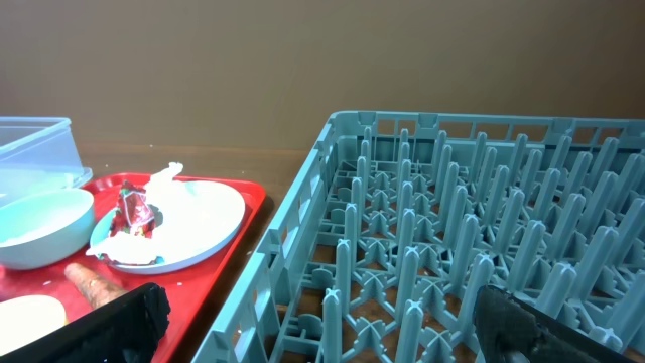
left or right the carrot ... Left
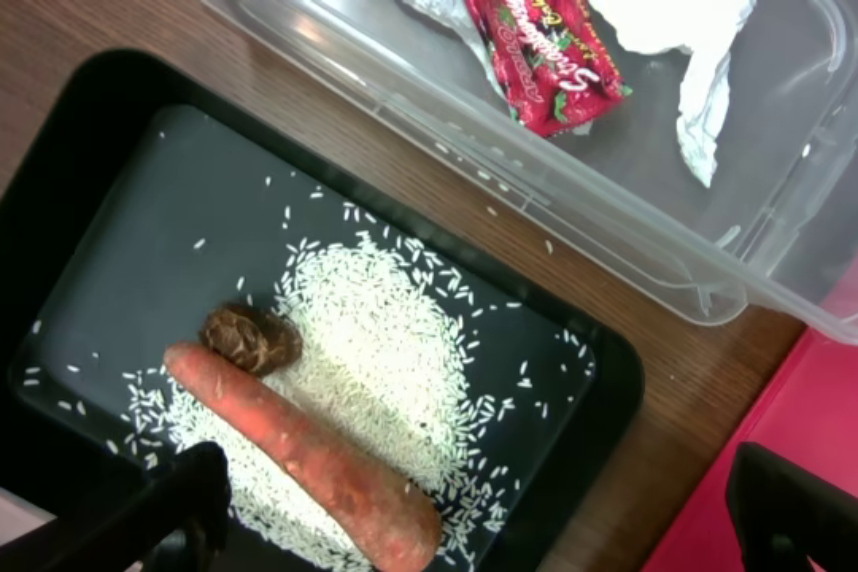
left or right the carrot ... Left
